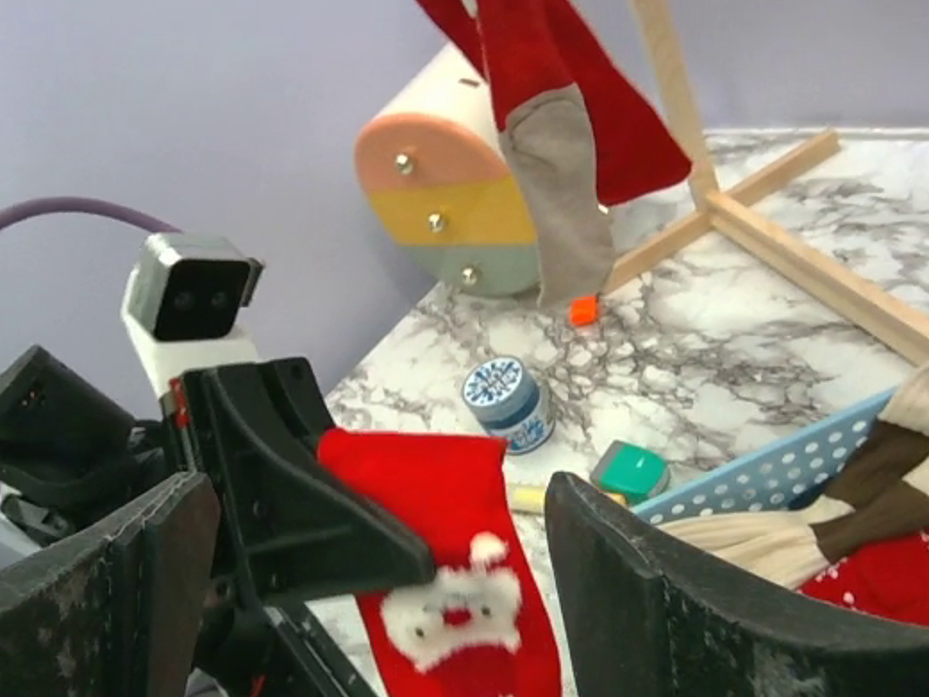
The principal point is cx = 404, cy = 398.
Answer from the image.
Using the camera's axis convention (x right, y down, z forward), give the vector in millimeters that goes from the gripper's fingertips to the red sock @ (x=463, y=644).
(28, 71, 109)

